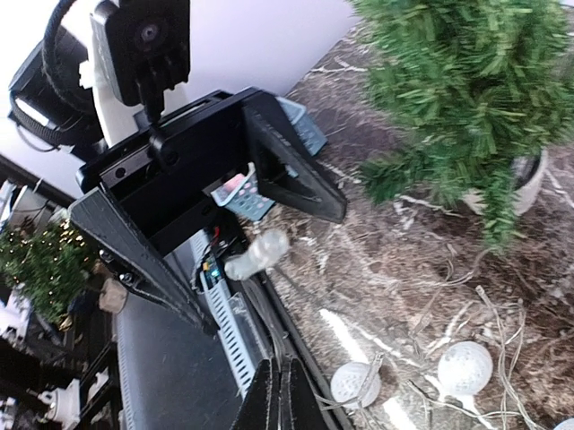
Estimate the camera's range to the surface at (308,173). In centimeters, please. 14.5
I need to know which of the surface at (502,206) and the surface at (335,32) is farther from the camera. surface at (335,32)
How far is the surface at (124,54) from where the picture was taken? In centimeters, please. 9.7
